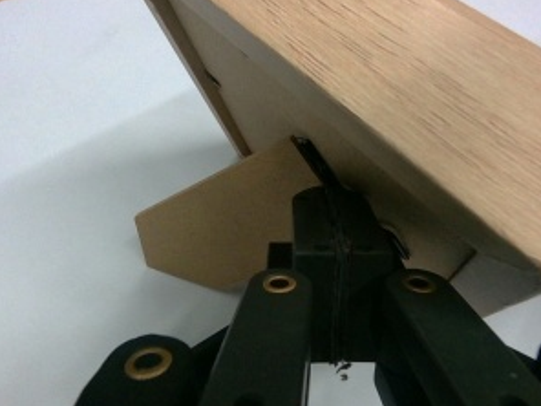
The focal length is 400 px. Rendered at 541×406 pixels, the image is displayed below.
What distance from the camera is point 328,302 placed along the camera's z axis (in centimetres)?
7.7

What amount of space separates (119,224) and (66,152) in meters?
0.050

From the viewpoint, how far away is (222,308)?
5.90 inches

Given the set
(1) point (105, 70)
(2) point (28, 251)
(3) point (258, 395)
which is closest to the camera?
(3) point (258, 395)

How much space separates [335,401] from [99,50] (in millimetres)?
225

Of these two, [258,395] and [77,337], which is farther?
[77,337]

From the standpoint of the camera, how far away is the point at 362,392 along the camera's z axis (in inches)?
5.33

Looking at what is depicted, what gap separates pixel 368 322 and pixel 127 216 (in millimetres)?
124

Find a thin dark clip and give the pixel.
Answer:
(309, 154)

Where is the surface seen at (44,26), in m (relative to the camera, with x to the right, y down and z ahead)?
(-0.137, -0.108, 0.247)

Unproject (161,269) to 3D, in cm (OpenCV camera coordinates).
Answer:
(-4.1, 2.5, 15.1)

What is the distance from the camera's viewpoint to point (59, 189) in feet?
0.576

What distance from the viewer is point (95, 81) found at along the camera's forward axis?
0.723 feet

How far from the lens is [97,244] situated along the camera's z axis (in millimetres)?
161

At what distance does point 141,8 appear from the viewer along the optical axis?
0.270 meters

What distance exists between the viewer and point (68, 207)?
0.170 meters

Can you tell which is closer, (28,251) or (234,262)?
(234,262)
